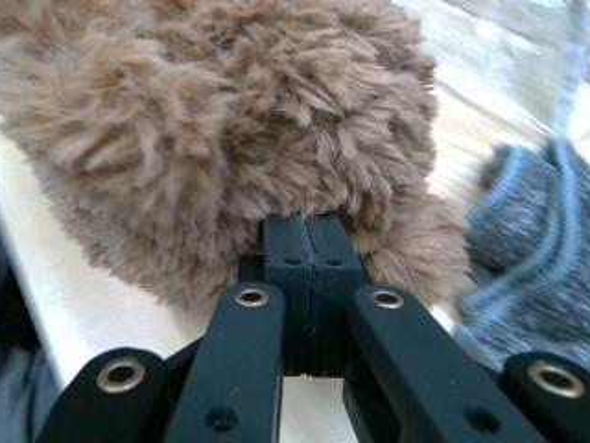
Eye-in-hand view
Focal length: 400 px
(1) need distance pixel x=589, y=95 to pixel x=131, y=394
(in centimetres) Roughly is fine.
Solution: 34
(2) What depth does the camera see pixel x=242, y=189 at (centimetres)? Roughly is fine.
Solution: 10
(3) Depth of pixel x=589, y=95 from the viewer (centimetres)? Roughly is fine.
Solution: 29
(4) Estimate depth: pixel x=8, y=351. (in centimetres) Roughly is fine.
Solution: 24
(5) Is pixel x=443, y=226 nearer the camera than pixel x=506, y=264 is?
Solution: Yes.
